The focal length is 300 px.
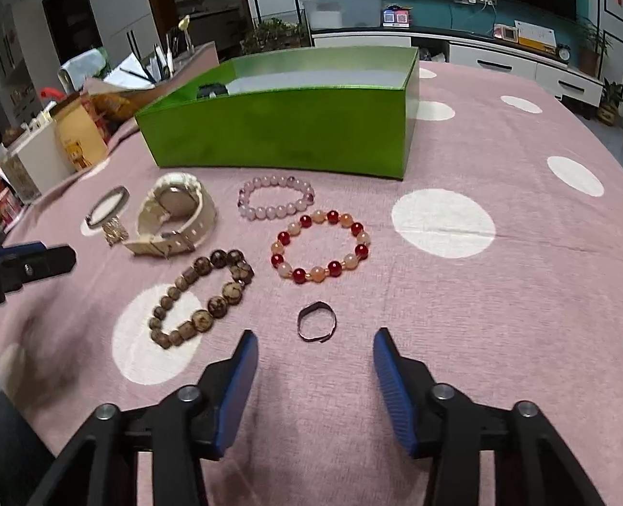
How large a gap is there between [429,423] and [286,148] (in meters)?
0.221

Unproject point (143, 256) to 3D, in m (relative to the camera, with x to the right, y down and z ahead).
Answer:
(-0.132, 0.002, 0.207)

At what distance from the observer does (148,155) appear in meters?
0.350

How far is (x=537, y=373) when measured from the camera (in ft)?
0.348

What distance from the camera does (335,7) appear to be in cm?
133.3

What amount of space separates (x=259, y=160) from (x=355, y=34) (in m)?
1.729

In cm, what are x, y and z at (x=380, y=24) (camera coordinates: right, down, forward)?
(40.9, -140.1, 138.0)

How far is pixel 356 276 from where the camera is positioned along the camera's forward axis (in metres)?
0.166

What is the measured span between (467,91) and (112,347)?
0.522 m

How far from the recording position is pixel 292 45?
168.2cm

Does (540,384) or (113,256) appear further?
(113,256)

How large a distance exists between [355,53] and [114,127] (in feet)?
1.606

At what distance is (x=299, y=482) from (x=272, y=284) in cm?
10.8

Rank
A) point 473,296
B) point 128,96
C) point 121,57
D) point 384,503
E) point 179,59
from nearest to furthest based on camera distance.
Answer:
point 384,503 → point 473,296 → point 128,96 → point 179,59 → point 121,57

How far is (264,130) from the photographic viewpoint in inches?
8.89

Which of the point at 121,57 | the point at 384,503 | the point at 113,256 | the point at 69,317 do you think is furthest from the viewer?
the point at 121,57

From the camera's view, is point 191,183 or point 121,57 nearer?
point 191,183

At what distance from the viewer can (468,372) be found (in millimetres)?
117

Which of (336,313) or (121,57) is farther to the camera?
(121,57)

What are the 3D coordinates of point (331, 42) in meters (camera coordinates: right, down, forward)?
(0.116, -1.304, 1.496)

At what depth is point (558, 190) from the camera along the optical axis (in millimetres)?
191

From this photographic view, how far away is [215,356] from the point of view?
0.144 m

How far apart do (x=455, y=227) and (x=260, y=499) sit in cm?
19.0
